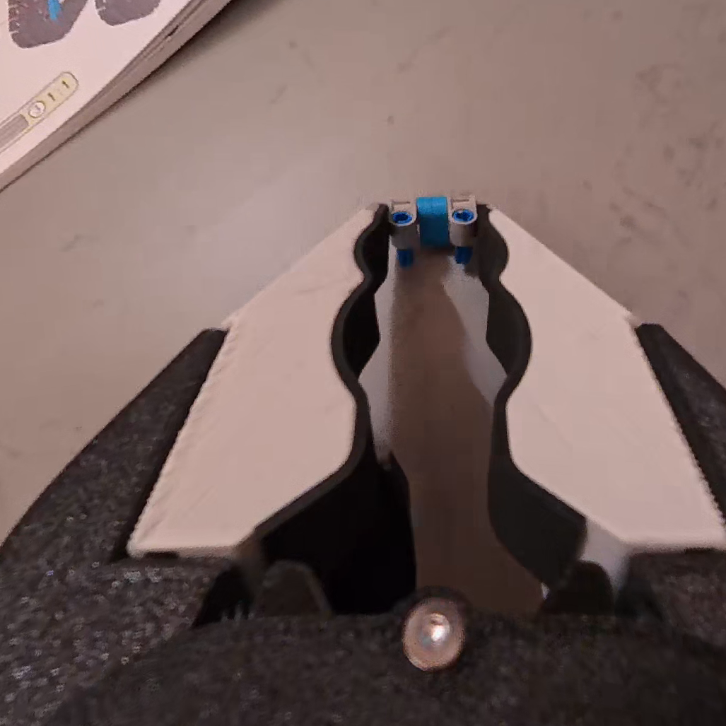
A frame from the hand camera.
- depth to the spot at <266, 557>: 7 centimetres
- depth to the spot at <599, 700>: 5 centimetres
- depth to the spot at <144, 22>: 18 centimetres
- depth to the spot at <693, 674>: 5 centimetres
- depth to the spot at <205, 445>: 8 centimetres
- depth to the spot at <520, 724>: 5 centimetres
